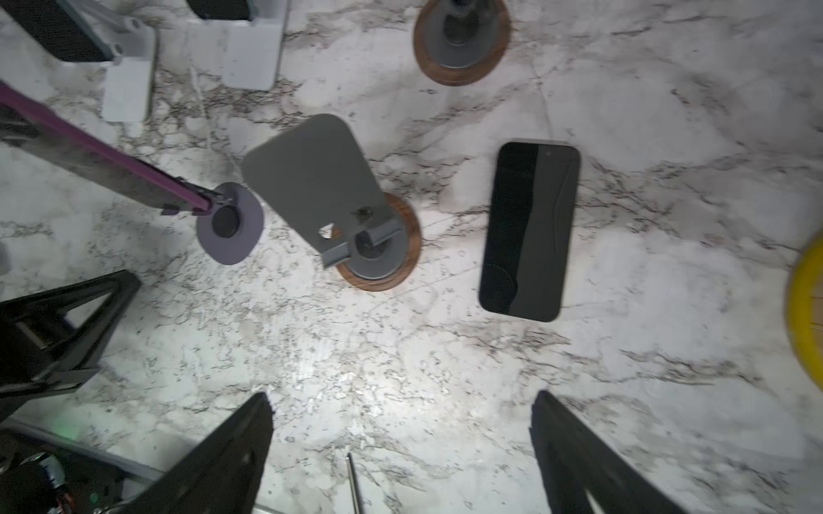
Is the phone stand at (307, 170) small enough across to fit a 0.1m opening? (yes/no)
Yes.

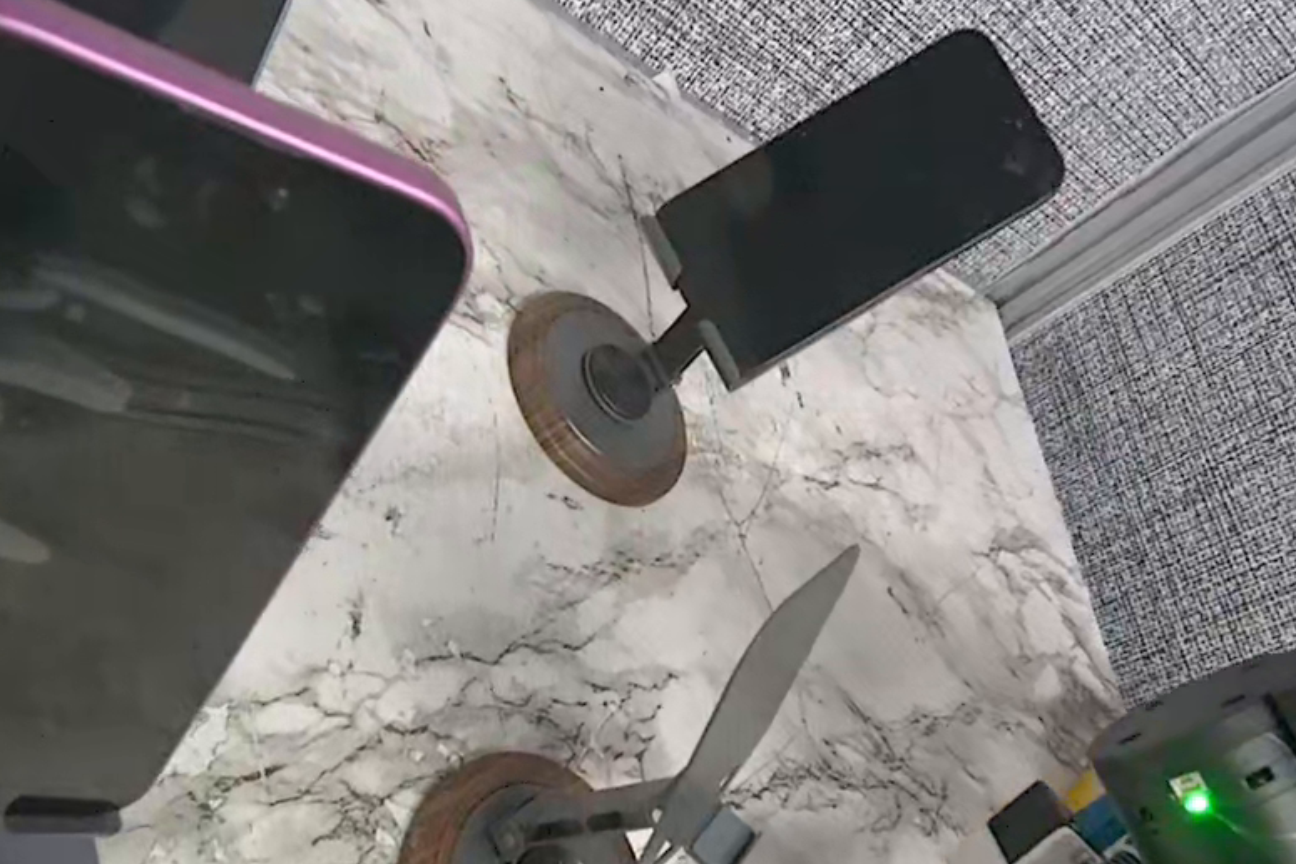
Is the dark phone at (918, 162) small enough across to fit a 0.14m opening? (yes/no)
Yes.

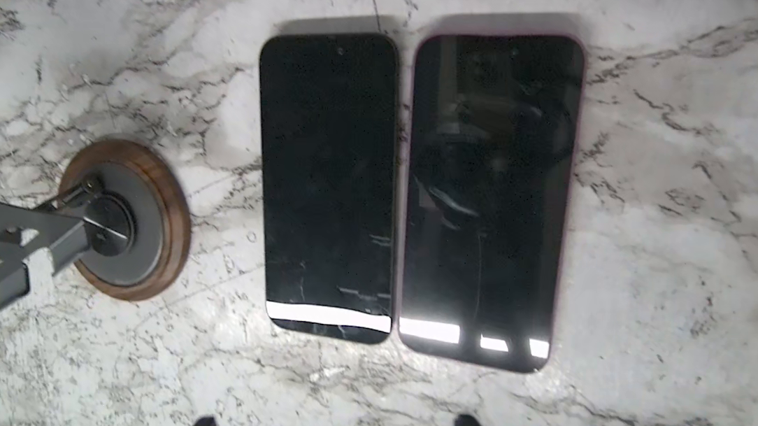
Is the black phone at (325, 77) small enough across to fit a 0.03m opening? (yes/no)
No.

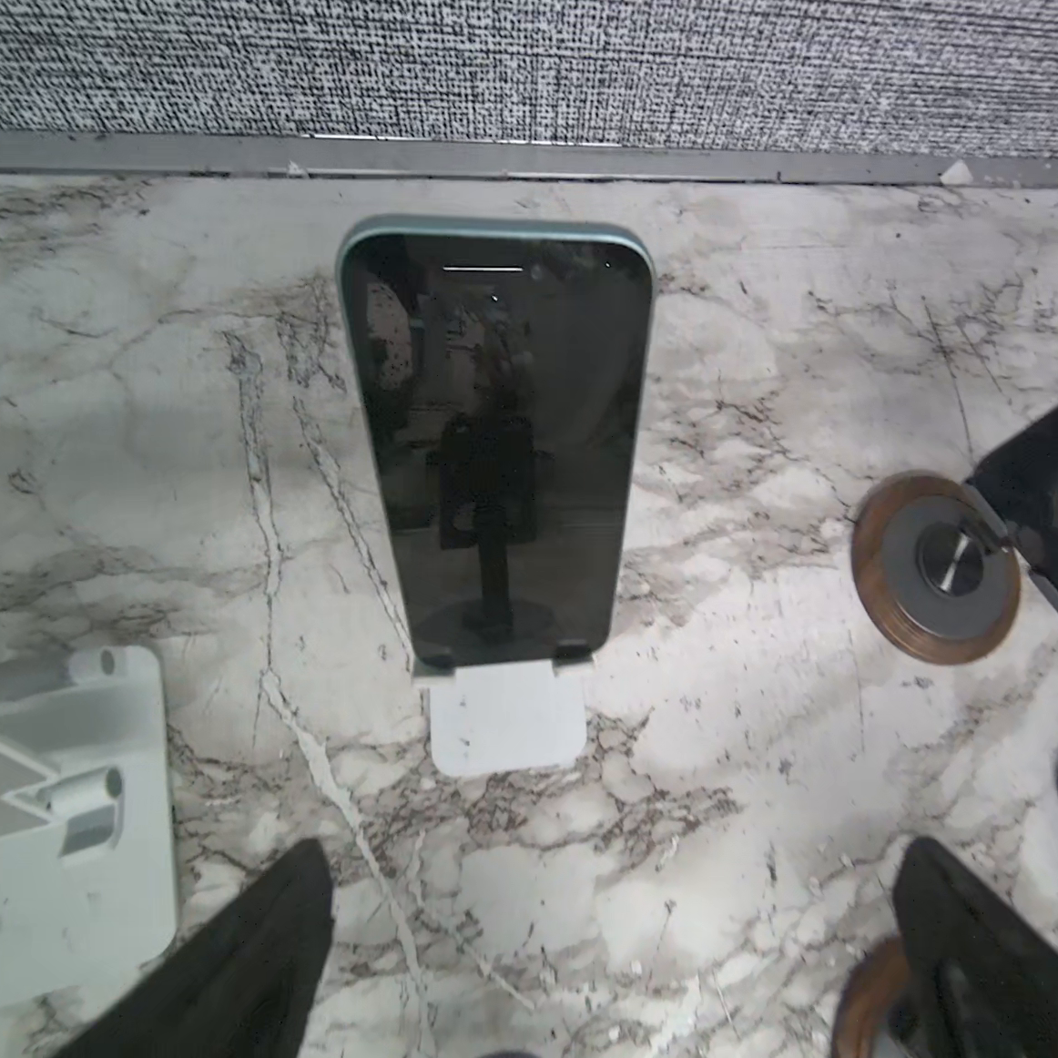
Is the phone at (497, 316) small enough across to fit a 0.16m opening? (yes/no)
Yes.

